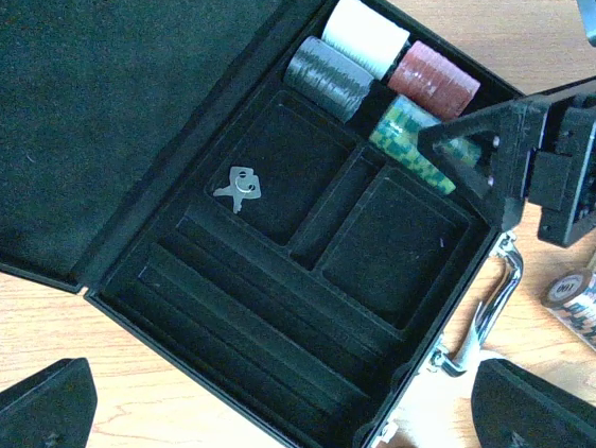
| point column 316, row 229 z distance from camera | 29.7 centimetres. |
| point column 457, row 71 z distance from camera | 29.5 centimetres. |
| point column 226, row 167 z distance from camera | 29.8 centimetres. |
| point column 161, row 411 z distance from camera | 27.6 centimetres. |
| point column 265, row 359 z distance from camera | 27.6 centimetres. |
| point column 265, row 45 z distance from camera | 29.0 centimetres. |
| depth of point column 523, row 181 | 20.1 centimetres. |
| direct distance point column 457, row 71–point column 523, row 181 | 12.7 centimetres. |
